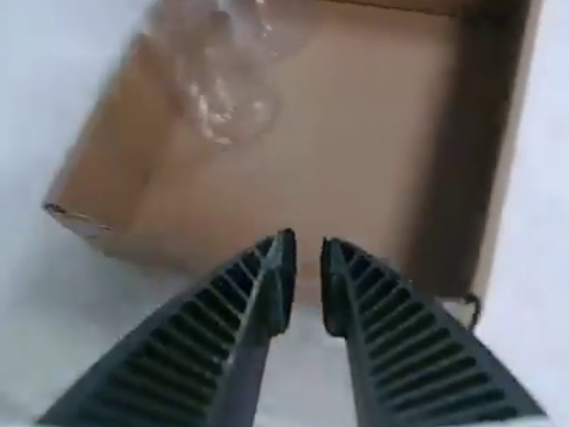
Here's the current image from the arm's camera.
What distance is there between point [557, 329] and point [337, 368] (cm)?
Best guess: 8.6cm.
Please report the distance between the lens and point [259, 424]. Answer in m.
About 0.239m.
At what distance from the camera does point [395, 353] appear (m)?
0.097m or so.
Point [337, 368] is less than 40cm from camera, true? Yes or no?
yes
